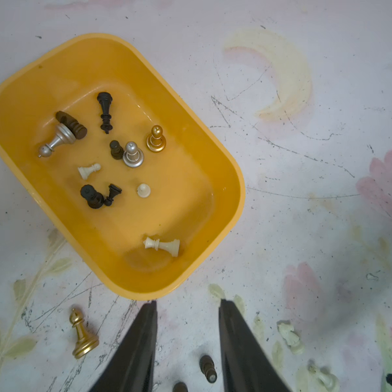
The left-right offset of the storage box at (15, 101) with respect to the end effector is 17.4 cm left.
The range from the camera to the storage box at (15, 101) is 22.0 cm.
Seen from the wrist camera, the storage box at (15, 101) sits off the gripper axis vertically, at 6.3 cm up.
